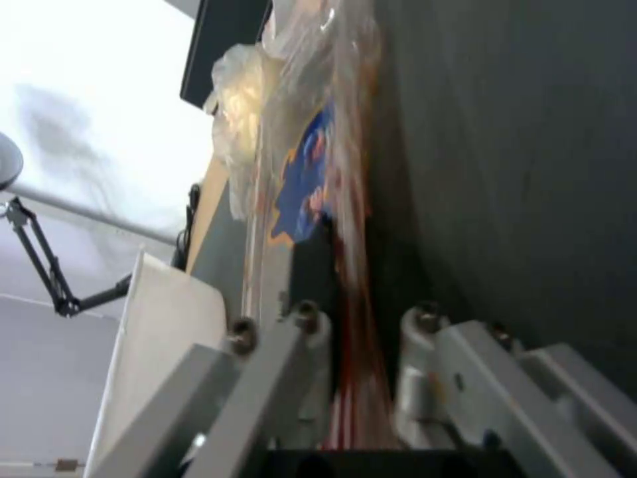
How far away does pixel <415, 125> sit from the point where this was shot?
around 14.7 cm
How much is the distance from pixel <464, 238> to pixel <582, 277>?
around 3.7 cm
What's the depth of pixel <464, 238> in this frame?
around 11.4 cm
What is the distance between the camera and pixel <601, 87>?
around 8.4 cm
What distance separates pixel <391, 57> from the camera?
around 17.4 cm
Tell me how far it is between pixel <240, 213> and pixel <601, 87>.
around 26.0 cm
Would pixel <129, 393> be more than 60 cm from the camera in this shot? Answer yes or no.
no
